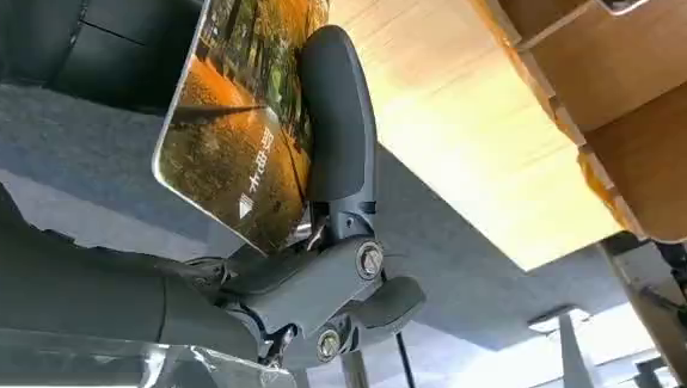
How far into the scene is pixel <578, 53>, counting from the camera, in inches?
about 8.9 in
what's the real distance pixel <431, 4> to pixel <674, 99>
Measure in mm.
about 121 mm
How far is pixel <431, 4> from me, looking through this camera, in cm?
about 26.5 cm
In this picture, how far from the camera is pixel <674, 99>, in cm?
about 23.7 cm
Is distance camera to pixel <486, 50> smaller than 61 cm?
yes
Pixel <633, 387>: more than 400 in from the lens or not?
no
